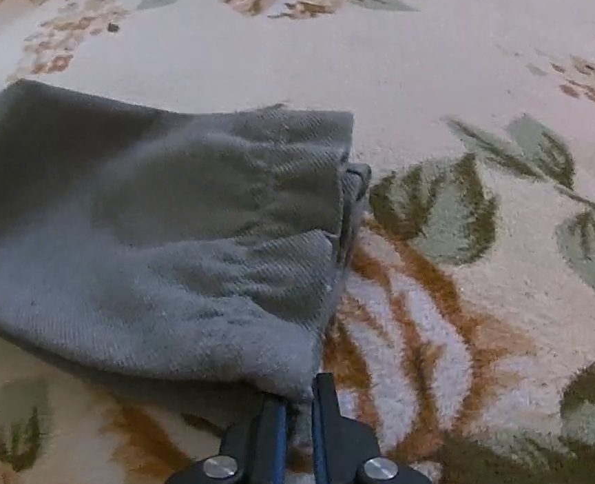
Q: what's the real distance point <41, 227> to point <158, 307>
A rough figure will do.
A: It's about 9 cm.
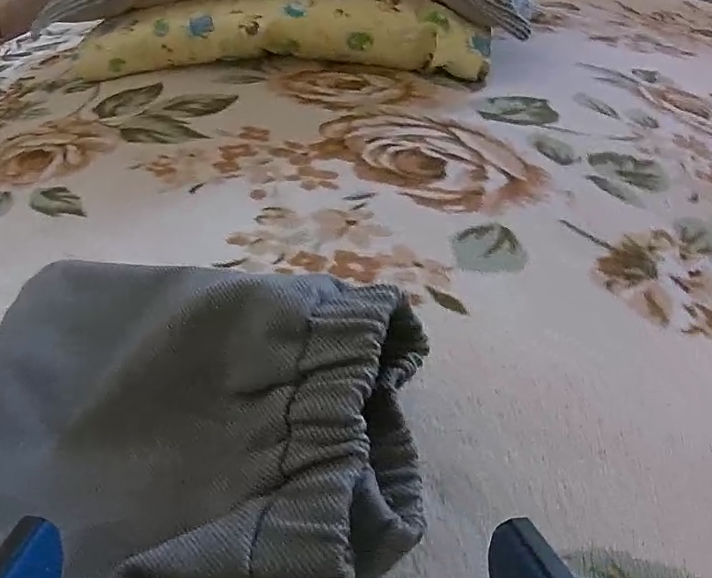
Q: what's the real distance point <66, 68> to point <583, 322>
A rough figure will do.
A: It's about 79 cm.
